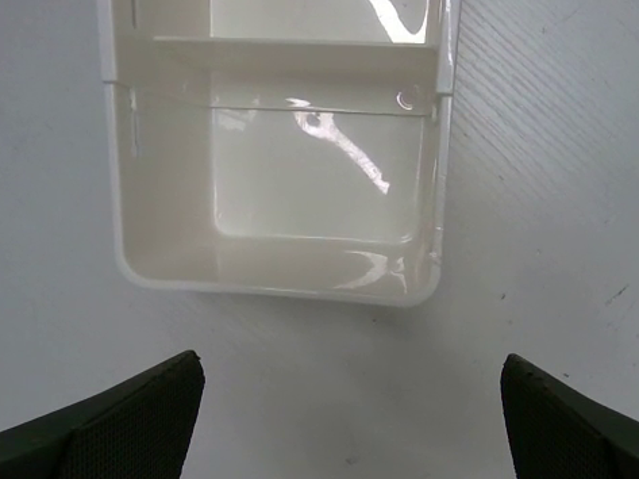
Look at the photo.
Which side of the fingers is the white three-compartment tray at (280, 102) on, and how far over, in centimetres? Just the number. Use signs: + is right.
-4.7
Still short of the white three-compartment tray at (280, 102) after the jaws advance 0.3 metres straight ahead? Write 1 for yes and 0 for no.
0
